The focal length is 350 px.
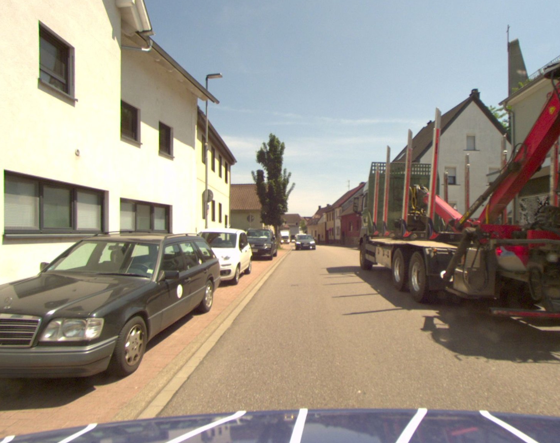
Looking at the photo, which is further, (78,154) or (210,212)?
(210,212)

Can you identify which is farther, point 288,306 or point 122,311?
point 288,306

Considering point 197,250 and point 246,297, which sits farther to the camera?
point 246,297

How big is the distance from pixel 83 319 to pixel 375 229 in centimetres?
929

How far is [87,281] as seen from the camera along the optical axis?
212 inches

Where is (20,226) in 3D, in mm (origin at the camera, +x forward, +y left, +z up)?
(6679, 4637, -101)

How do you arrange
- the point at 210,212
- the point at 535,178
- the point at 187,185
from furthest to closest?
the point at 210,212, the point at 187,185, the point at 535,178

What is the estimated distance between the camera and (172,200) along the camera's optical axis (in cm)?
1338

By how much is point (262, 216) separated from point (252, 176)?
142 inches

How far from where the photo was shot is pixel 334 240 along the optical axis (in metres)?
62.1

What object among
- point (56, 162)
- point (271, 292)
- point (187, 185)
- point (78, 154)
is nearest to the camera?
point (56, 162)

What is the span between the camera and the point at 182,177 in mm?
14092

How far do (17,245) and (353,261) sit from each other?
45.9 feet

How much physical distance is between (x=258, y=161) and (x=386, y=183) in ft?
66.9

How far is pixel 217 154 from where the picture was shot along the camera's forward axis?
66.5 feet

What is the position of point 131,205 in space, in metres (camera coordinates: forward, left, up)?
(11.28, 4.54, 0.47)

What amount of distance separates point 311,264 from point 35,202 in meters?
11.6

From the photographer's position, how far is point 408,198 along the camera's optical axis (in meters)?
11.3

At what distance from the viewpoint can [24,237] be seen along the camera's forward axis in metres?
6.73

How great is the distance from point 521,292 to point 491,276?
1.32 ft

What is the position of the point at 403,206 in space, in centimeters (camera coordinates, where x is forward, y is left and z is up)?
(1132, -409, 48)

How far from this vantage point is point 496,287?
458 centimetres

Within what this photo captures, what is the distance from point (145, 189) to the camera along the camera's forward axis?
11.8 m
